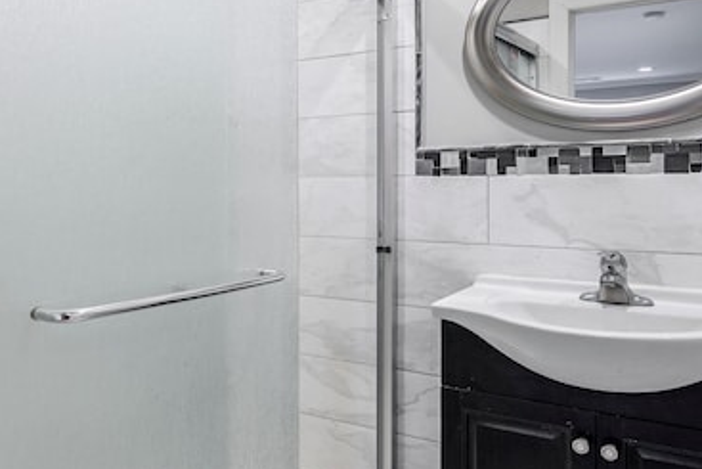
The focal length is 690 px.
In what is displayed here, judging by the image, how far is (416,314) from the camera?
2.02 m

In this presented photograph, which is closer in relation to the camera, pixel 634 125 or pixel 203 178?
pixel 203 178

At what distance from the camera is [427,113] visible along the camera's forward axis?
1.97 metres

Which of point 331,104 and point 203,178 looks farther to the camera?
point 331,104

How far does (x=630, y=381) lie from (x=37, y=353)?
1066 mm

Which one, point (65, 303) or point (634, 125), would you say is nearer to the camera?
point (65, 303)

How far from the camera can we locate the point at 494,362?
154cm

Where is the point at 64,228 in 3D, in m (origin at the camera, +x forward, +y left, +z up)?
(1.07, 0.45, 0.01)

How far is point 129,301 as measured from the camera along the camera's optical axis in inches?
46.2

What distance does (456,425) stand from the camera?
1.57 meters

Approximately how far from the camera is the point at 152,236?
48.5 inches

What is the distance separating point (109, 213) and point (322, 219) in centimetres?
98

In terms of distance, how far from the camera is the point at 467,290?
1.83 m

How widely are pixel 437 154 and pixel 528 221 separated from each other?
1.06ft

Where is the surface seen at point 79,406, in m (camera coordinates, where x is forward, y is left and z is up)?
(1.11, 0.44, -0.28)

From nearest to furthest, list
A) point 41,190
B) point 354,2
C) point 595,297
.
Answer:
point 41,190, point 595,297, point 354,2

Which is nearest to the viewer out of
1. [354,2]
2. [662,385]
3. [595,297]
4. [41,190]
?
[41,190]

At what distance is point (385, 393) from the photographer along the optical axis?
203 cm

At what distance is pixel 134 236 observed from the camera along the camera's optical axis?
1197 millimetres

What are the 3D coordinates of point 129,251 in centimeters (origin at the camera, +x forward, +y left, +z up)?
(119, 39, -3)

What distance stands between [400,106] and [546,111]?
1.43ft

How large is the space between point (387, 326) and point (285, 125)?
719mm

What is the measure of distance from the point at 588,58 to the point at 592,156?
25cm
